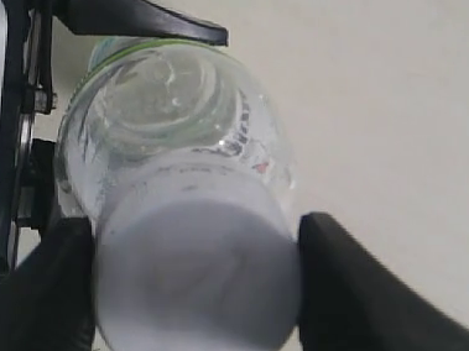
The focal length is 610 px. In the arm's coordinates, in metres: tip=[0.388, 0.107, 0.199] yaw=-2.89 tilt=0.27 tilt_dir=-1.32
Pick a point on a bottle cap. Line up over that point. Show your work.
Bottle cap: at (196, 283)
Where the gripper would land: (195, 262)
Error right in the picture: about -0.001 m
Error up in the picture: about 0.003 m
Picture right, in the arm's axes = (cos(yaw), sin(yaw)) = (cos(-2.89), sin(-2.89)) = (-0.969, -0.249)
Picture up, in the arm's axes = (-sin(yaw), cos(yaw)) = (0.249, -0.969)
Move = error right * picture right + error up * picture up = -0.001 * (-0.969, -0.249) + 0.003 * (0.249, -0.969) = (0.002, -0.003) m
New position = tip + move = (0.388, 0.107) + (0.002, -0.003) = (0.390, 0.104) m
Length of the move = sqrt(0.002^2 + (-0.003)^2) = 0.004 m
Lined up before moving (within 0.02 m)? 0.004 < 0.02, so yes
